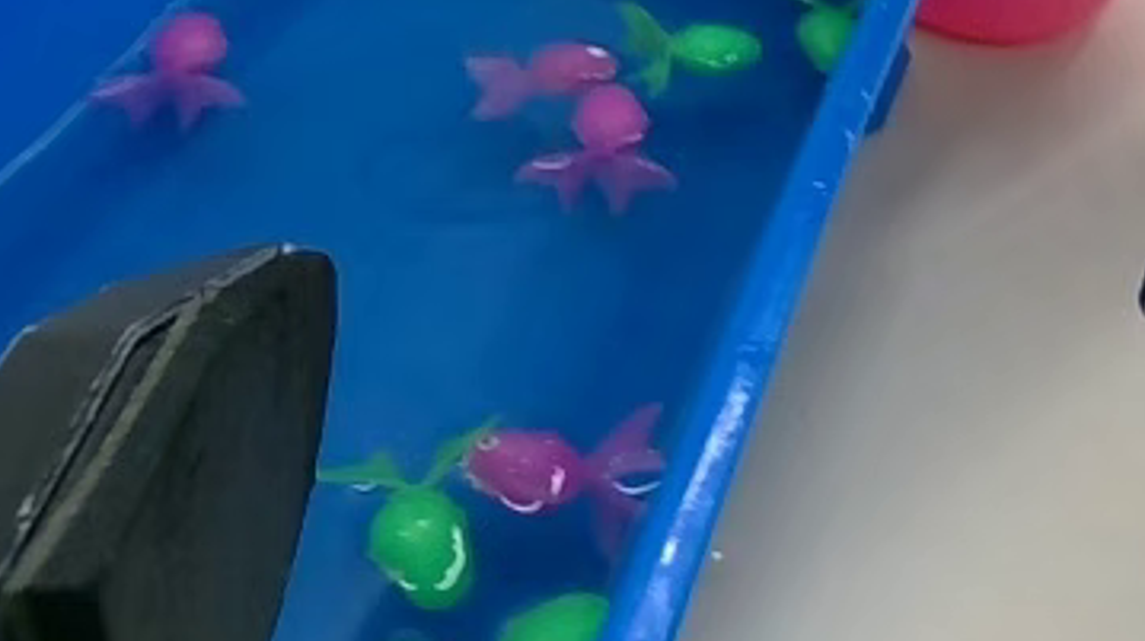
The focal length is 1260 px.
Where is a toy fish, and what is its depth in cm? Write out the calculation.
Position in the image: (189, 46)
Opposite edges: (108, 104), (224, 53)
Apparent size = sqrt((224 - 108)**2 + (104 - 53)**2) = 127 px
Physical size ~ 3.1 cm
Depth = focal length * physical size / apparent size = 1260 * 3.1 / 127 = 30.8 cm
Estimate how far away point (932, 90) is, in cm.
39.4
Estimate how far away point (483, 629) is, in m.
0.243
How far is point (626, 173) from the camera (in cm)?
33.1
